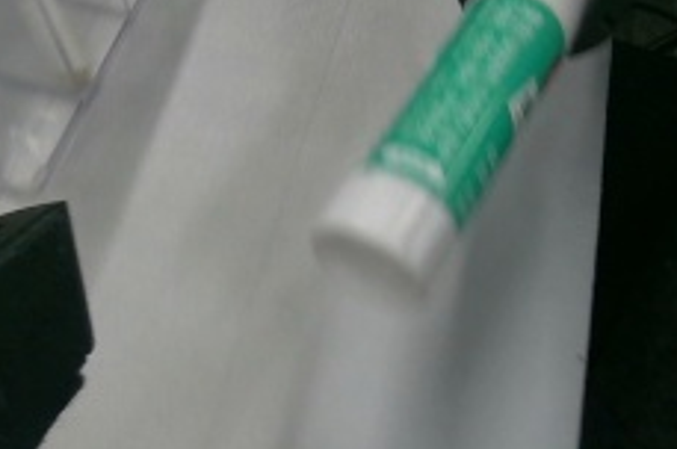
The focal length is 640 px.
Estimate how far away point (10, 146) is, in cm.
22.0
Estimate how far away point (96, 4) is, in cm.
24.6
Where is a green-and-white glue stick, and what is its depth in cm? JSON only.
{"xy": [391, 223], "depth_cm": 11.2}
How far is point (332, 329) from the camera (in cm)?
20.4
